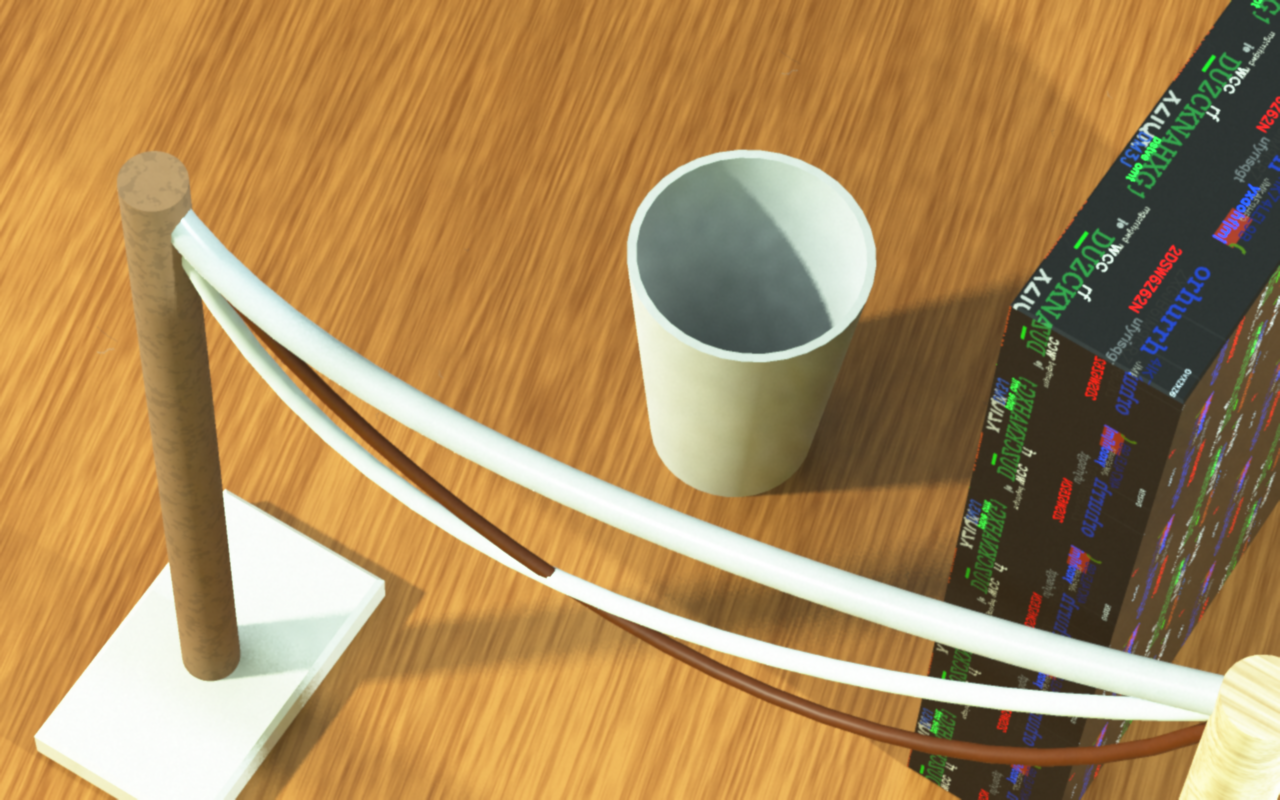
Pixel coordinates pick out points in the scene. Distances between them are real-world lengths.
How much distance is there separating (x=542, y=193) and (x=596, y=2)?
0.087m

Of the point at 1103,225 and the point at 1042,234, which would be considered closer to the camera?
the point at 1103,225

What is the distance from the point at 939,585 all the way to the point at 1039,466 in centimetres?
24.3

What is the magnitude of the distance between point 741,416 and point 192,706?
0.207 meters

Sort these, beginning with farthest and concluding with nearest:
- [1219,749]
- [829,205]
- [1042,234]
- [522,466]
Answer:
[1042,234], [829,205], [522,466], [1219,749]

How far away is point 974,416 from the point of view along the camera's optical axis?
56.64 inches

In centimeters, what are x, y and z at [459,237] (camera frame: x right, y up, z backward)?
(-6.5, 5.9, -146.8)

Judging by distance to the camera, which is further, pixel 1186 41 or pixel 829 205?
pixel 1186 41

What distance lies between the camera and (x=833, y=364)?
1347 mm

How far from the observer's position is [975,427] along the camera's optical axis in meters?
1.437

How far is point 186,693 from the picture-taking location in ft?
4.453

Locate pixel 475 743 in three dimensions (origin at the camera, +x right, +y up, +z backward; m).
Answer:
(-0.055, -0.115, -1.369)

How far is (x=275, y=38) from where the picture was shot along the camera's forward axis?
1.508 m

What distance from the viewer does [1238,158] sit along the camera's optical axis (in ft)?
3.724

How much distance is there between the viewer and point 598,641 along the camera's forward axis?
1389 mm

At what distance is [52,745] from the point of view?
4.422ft

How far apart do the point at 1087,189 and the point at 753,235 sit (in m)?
0.162
